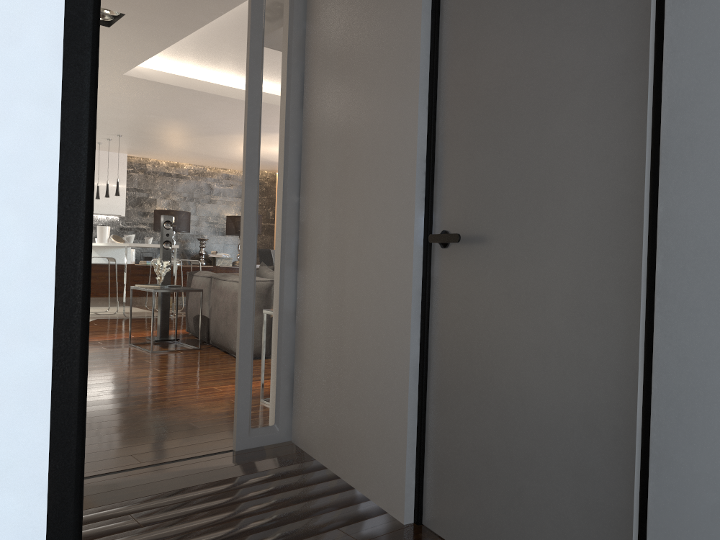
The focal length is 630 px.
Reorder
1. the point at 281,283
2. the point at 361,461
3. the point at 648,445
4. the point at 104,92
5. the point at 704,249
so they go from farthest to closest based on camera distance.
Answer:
1. the point at 104,92
2. the point at 281,283
3. the point at 361,461
4. the point at 648,445
5. the point at 704,249

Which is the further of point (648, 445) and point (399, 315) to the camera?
point (399, 315)

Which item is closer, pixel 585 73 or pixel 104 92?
pixel 585 73

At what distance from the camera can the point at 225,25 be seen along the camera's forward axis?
5.10 metres

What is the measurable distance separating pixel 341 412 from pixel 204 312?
4124mm

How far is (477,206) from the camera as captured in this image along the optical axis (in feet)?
6.23

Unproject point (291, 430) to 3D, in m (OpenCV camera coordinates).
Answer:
(-0.33, 0.78, 3.13)

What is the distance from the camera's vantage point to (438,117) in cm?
211

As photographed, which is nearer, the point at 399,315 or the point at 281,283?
the point at 399,315

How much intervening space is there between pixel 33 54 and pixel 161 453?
2733mm

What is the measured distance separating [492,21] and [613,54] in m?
0.52

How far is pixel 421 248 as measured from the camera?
2140 millimetres

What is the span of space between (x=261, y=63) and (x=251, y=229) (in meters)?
0.76

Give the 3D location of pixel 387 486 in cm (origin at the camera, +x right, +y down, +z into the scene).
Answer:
(10, 77, 225)

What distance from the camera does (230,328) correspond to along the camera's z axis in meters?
5.59

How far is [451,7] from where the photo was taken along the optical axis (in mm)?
2052

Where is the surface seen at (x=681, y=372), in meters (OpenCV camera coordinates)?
(0.53, 0.17, 1.00)

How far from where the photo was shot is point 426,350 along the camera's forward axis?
2125mm

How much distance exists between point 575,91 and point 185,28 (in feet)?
12.6

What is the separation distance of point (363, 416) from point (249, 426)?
789 millimetres

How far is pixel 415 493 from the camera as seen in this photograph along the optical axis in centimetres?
215

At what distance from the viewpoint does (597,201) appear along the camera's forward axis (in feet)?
4.82

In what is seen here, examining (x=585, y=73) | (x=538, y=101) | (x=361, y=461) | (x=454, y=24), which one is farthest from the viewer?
(x=361, y=461)
